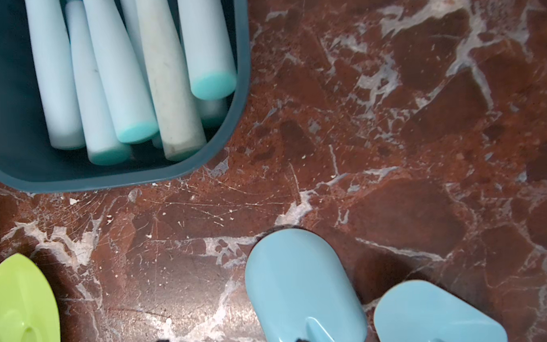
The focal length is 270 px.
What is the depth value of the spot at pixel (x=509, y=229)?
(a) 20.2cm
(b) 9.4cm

(a) 20.2cm

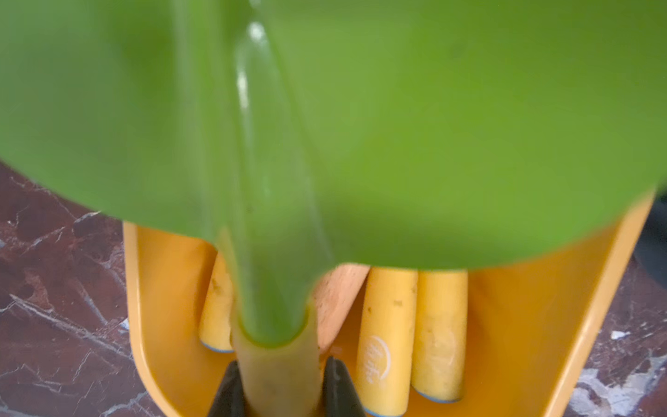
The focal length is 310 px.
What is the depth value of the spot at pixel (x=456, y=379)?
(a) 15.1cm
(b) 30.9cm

(a) 15.1cm

